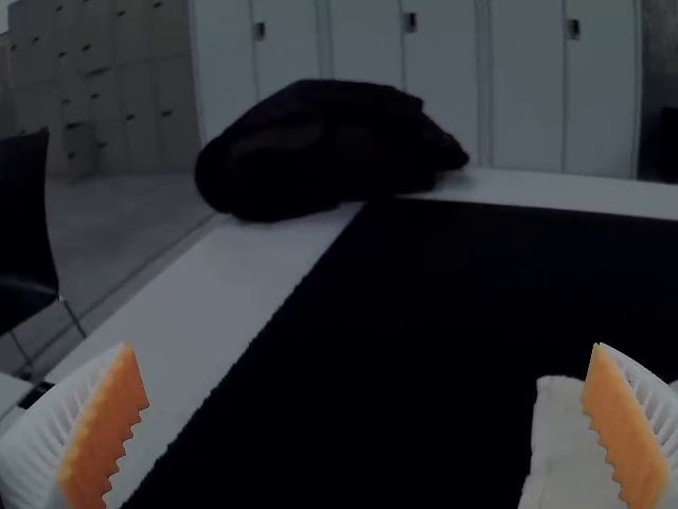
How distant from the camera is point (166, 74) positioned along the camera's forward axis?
378.6 cm

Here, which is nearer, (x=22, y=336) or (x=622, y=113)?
(x=22, y=336)

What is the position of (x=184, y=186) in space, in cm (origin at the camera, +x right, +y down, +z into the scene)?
(-133.2, -56.8, 400.1)

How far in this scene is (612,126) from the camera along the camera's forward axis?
3.17 meters

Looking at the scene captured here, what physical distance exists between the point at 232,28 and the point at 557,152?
226.2 cm

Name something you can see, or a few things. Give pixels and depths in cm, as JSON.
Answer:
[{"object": "towel", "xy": [561, 450], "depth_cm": 37.9}]

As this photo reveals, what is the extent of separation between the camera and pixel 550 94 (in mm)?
3201

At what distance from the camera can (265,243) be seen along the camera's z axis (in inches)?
31.48

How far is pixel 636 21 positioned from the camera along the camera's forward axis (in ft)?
9.32

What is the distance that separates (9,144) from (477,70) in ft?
8.85

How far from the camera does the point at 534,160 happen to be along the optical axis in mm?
3411

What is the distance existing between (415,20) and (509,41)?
1.878 ft

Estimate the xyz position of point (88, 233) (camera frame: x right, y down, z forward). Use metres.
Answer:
(-1.745, -0.193, 3.236)

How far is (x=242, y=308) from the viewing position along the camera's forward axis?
2.071 feet

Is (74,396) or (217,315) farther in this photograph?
(217,315)

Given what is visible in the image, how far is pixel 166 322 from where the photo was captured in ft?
1.98

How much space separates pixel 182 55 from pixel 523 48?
2312mm

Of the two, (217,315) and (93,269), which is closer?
(217,315)
